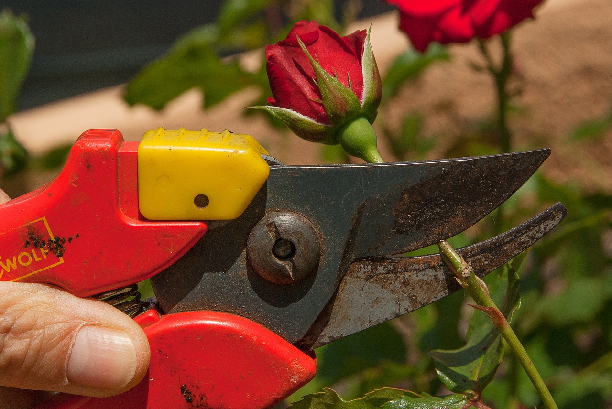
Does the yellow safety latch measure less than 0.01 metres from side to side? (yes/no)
no
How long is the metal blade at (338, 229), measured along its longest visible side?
0.103 metres
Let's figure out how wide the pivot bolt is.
0.018 metres
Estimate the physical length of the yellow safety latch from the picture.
0.032 metres
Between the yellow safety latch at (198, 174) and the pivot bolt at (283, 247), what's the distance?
0.028 metres
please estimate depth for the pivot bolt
0.221 metres
